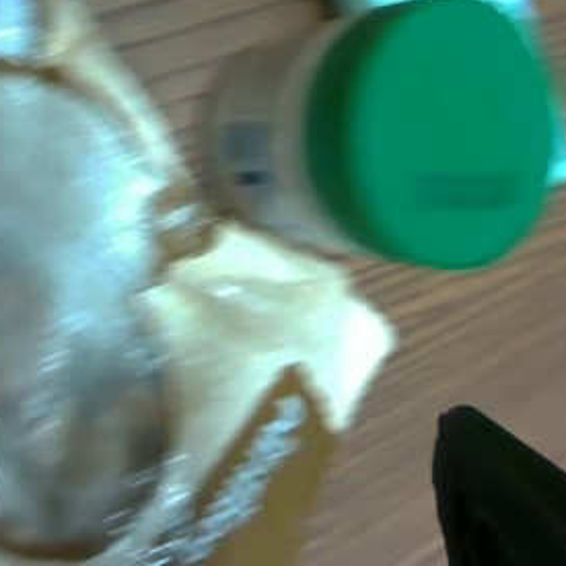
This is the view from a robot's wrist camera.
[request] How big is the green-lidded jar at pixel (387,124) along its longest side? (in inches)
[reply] 3.7
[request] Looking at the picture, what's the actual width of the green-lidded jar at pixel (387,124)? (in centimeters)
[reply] 5.7
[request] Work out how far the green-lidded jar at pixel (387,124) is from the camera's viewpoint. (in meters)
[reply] 0.146
